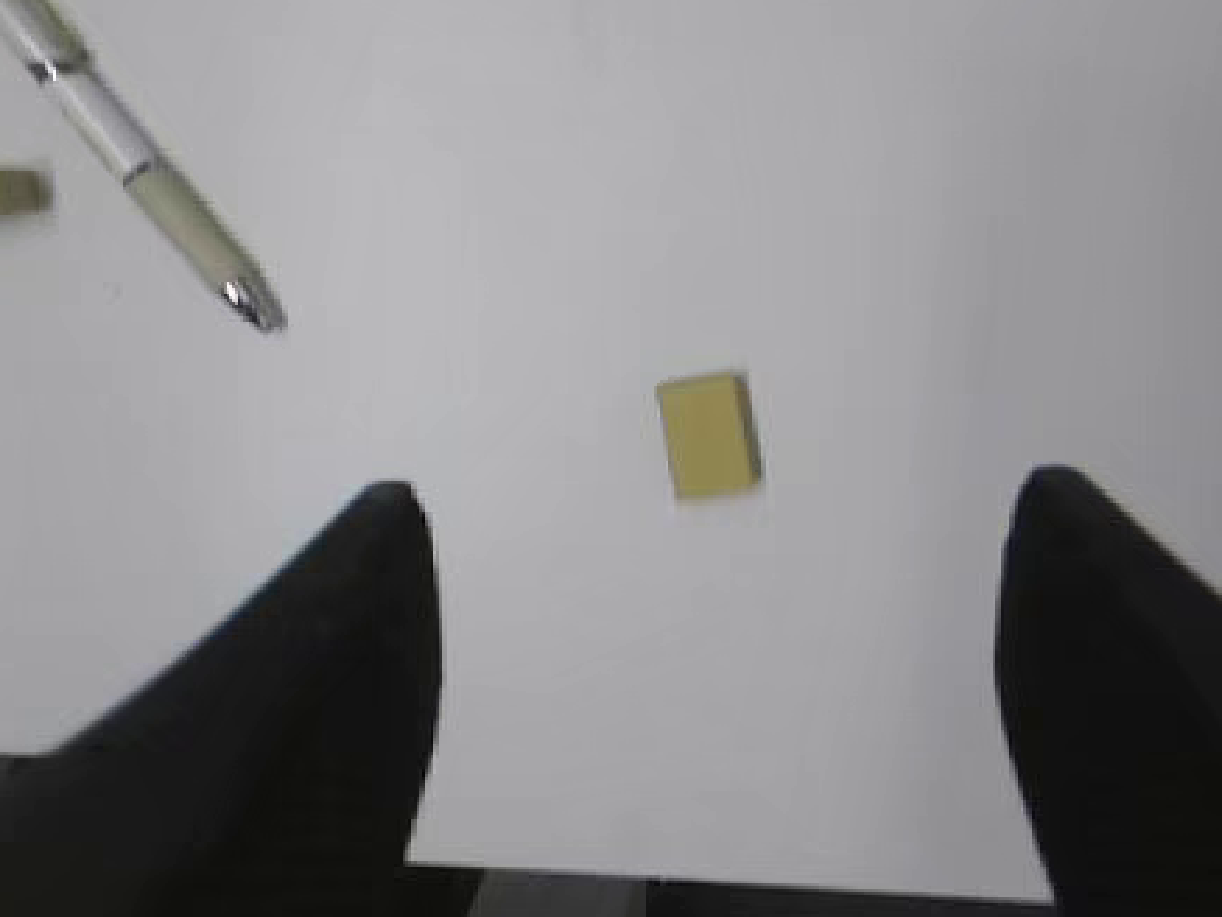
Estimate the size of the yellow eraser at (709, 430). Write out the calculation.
Actual size ≈ 3.3 cm
Edges: (700, 377), (721, 498)
Size in pixels = sqrt((721 - 700)^2 + (498 - 377)^2) = 123 px
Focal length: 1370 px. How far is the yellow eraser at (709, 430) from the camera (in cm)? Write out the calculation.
Distance from the camera = focal length * actual size / size in pixels = 1370 * 3.3 / 123 = 36.8 cm
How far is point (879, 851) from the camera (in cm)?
37.9
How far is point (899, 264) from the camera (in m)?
0.366
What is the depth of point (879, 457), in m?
0.370
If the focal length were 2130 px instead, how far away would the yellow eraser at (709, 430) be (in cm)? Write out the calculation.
Distance from the camera = focal length * actual size / size in pixels = 2130 * 3.3 / 123 = 57.1 cm
